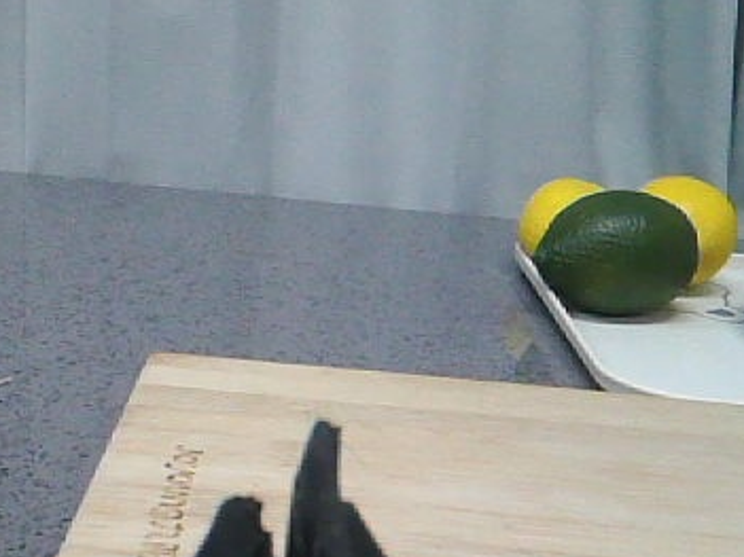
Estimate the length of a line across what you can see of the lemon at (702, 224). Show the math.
Physical size ≈ 5.9 cm
Edges: (677, 176), (724, 265)
Apparent size = sqrt((724 - 677)^2 + (265 - 176)^2) = 101 px
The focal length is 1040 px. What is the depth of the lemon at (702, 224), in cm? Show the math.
Distance from the camera = focal length * physical size / apparent size = 1040 * 5.9 / 101 = 60.8 cm
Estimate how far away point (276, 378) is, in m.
0.398
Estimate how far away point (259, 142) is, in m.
0.766
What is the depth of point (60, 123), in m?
0.760
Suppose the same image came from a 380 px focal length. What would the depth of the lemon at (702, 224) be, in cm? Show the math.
Distance from the camera = focal length * physical size / apparent size = 380 * 5.9 / 101 = 22.2 cm
